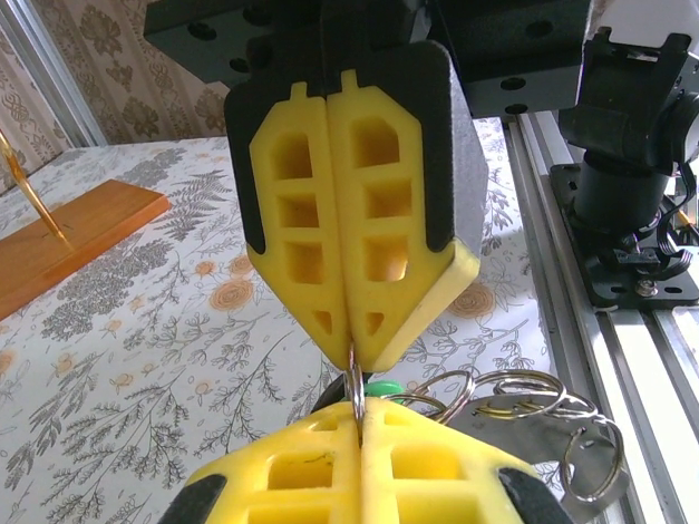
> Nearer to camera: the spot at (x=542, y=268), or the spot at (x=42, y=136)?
The spot at (x=542, y=268).
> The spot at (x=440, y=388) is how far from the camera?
28.1 cm.
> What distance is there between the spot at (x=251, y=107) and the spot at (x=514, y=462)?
8.7 cm.
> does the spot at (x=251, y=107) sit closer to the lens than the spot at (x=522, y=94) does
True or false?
True.
